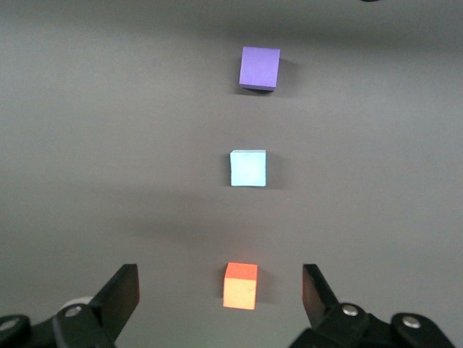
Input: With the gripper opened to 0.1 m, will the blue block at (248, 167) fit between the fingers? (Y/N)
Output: Y
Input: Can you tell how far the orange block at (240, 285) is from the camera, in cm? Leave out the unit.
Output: 53.7
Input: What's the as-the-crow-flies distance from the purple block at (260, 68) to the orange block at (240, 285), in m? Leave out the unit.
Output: 0.397
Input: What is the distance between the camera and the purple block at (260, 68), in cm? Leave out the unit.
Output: 46.6
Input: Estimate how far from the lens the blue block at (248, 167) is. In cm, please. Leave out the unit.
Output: 49.4
